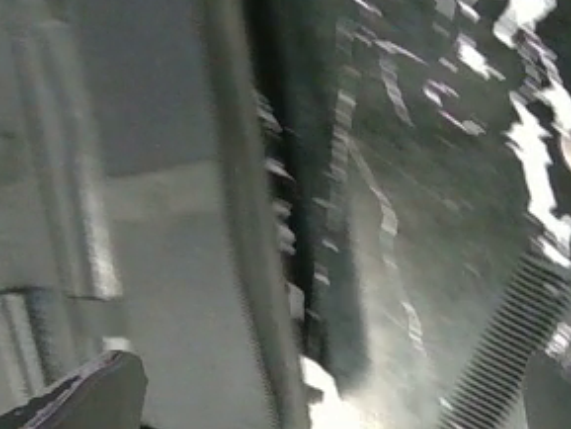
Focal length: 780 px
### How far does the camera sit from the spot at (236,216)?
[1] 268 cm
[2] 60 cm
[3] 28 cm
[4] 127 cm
3

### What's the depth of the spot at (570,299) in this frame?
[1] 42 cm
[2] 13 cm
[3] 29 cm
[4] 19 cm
3

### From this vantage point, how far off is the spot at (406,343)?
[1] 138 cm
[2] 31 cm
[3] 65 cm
2

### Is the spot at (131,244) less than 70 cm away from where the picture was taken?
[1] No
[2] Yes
2

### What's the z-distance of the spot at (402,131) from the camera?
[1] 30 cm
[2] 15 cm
1

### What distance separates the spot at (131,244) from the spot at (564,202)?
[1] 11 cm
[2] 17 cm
2

